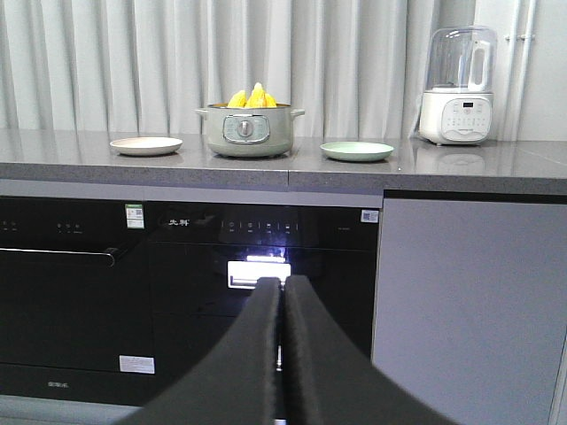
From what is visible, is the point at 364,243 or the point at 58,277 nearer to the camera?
the point at 364,243

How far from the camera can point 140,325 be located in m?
1.20

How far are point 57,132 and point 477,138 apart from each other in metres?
1.49

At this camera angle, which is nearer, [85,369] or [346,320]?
[346,320]

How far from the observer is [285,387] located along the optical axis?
0.197 feet

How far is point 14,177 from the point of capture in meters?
1.11

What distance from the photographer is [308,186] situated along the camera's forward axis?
1044mm

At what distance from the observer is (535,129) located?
1544 mm

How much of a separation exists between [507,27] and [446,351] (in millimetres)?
1065

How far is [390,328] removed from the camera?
43.94 inches

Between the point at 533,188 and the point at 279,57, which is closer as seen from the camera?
the point at 533,188

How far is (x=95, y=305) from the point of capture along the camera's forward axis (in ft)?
3.93

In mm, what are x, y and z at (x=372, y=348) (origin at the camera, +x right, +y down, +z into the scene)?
(232, 386, 1149)

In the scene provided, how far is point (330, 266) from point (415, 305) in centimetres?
22.6

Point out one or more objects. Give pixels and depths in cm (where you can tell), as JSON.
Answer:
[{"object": "pale green pot", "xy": [246, 130], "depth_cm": 117.4}, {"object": "corn", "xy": [252, 96]}, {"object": "white blender", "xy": [455, 88], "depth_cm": 141.1}, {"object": "cream plate", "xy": [145, 145]}, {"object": "green plate", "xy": [356, 150]}, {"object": "worktop", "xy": [461, 169]}]

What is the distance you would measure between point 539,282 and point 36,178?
1240mm

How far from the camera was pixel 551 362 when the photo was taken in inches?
43.49

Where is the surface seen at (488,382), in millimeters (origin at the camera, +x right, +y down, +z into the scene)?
(524, 465, 1134)
